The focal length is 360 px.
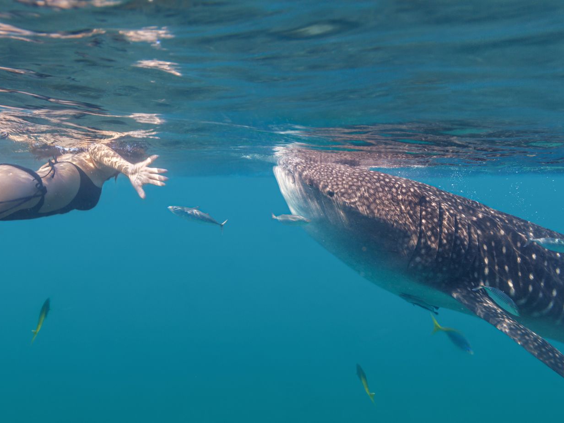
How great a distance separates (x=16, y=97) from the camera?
7.16 meters

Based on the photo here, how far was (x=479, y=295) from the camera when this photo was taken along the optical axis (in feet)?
15.7

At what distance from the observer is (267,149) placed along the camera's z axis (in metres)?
14.5

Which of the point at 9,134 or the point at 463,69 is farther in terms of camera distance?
the point at 9,134

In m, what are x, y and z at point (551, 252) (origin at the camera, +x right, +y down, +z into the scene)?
(3.99, 0.60, 5.55)

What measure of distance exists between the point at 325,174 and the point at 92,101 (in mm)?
5421

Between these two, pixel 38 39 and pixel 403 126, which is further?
pixel 403 126

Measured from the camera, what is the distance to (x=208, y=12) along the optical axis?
4.19 metres

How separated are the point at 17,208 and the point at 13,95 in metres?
4.74

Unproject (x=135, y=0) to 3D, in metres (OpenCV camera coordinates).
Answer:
(-1.62, -2.33, 3.86)

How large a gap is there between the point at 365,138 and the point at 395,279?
6.87 metres

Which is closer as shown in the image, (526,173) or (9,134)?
(9,134)

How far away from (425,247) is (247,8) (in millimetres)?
3817

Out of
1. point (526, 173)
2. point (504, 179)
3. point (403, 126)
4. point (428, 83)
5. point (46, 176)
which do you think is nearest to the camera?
point (46, 176)

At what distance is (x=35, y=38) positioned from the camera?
4.61 metres

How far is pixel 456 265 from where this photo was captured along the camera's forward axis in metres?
5.04

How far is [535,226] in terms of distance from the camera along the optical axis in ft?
20.1

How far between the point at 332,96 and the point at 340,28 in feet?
9.21

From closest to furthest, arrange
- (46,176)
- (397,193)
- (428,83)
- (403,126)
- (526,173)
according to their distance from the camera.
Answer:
1. (46,176)
2. (397,193)
3. (428,83)
4. (403,126)
5. (526,173)

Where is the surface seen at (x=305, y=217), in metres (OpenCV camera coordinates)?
(0.36, 0.09, 5.65)

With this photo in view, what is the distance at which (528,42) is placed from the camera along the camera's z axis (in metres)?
5.10

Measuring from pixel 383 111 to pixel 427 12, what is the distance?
4158 millimetres

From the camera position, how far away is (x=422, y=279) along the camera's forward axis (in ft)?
16.7
